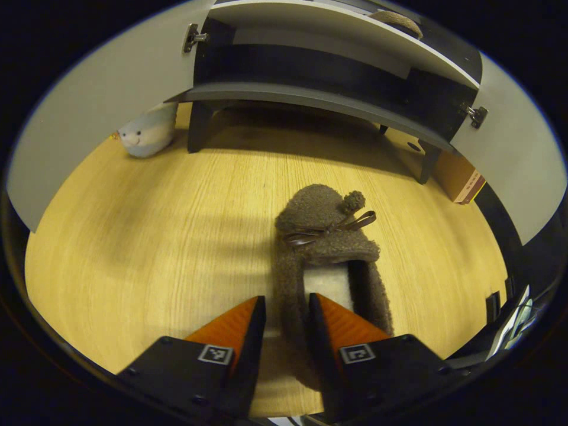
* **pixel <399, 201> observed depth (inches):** 12.1
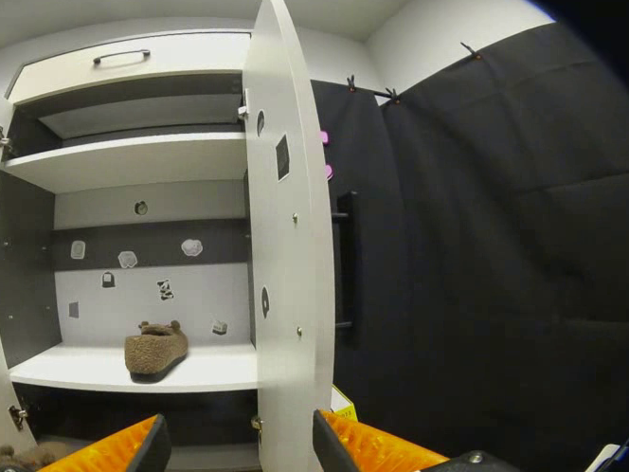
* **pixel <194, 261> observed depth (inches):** 27.8
